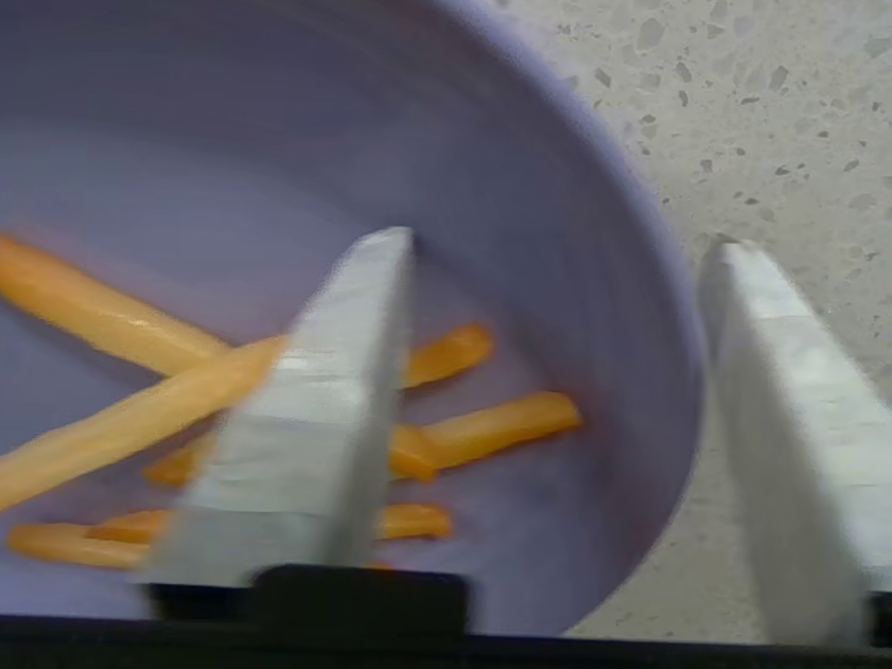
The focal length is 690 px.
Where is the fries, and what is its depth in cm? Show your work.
Location: (87, 307)
Opposite edges: (78, 338), (106, 284)
Span in the image = sqrt((106 - 78)^2 + (338 - 284)^2) = 61 px
True span: about 1.2 cm
Depth = focal length * true span / span in the image = 690 * 1.2 / 61 = 13.6 cm
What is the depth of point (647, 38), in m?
0.110
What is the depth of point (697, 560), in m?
0.197
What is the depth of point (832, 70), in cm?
11.4
